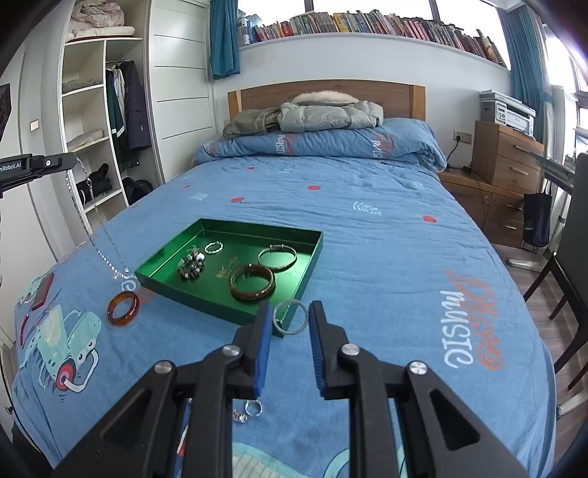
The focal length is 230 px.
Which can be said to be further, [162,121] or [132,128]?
[162,121]

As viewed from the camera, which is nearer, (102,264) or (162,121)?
(102,264)

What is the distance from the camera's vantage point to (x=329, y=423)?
175 mm

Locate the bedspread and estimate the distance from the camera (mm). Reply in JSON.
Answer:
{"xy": [367, 257], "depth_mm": 406}

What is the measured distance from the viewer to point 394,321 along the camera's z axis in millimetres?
276

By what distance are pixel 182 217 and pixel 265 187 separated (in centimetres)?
31.2

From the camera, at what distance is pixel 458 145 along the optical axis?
4.128 feet

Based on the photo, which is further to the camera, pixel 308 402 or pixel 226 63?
pixel 226 63

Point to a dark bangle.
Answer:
(252,282)

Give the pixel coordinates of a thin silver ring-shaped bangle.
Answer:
[291,317]

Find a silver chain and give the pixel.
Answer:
(92,242)

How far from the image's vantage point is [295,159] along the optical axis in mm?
1154

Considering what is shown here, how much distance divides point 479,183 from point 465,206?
19.0 cm

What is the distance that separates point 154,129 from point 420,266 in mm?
1717

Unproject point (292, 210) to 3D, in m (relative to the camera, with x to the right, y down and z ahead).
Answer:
(0.003, -0.100, 0.599)

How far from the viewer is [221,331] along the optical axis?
28.3 centimetres

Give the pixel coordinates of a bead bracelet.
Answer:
(192, 267)

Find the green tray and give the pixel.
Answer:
(294, 291)

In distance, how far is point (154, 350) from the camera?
251 millimetres

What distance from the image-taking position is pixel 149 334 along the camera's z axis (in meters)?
0.273

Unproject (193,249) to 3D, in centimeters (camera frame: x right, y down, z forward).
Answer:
(-19.4, 0.4, 41.9)

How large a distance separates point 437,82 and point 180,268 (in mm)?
1919

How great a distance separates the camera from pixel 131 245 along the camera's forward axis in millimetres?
506
